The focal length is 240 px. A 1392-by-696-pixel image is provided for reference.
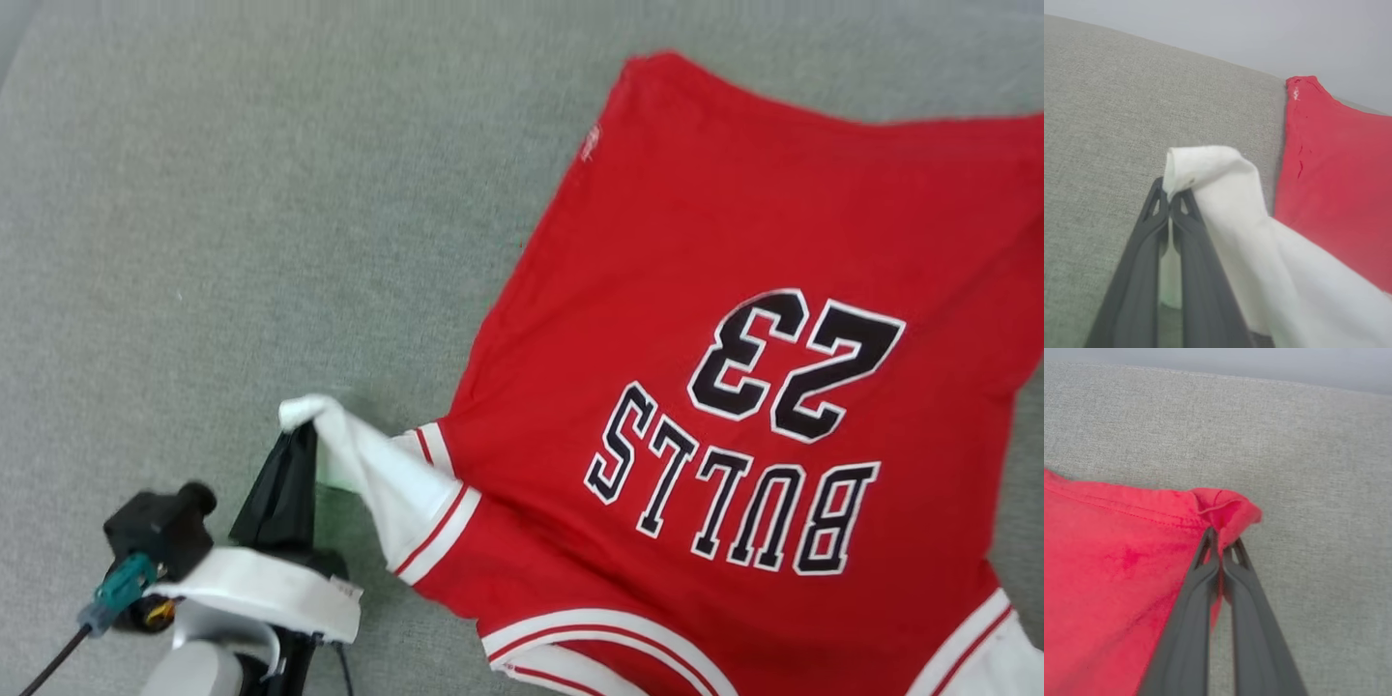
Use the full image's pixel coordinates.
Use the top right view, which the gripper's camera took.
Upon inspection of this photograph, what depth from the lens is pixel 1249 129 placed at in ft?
0.760

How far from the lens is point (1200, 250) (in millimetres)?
71

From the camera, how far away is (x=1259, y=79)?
13.31 inches

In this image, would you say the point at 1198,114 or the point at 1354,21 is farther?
the point at 1354,21

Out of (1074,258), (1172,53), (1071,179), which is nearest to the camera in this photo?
(1074,258)

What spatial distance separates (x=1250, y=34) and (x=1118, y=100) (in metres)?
0.403

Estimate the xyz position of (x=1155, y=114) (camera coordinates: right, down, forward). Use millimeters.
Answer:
(-55, -53, 202)

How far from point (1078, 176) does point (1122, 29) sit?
47.5cm

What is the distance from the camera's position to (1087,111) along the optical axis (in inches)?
7.00

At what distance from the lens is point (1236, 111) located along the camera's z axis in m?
0.248

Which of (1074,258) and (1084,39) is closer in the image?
(1074,258)

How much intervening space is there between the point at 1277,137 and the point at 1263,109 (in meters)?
0.046

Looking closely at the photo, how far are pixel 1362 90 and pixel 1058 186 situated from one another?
66.2cm

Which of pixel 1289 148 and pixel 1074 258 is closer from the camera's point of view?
pixel 1074 258

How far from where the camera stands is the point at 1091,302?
10.6cm

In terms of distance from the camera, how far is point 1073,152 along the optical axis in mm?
148

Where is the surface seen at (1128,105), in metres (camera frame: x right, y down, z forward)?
(-0.078, -0.060, 0.198)

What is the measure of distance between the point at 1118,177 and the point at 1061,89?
0.110 m

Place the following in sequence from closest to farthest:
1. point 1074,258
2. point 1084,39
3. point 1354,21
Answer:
point 1074,258 < point 1084,39 < point 1354,21

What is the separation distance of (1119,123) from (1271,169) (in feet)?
0.428

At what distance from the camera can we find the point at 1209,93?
0.258 meters

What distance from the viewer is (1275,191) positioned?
191 mm

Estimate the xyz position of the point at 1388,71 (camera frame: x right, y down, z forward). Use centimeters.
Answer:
(37.3, -22.6, 56.0)
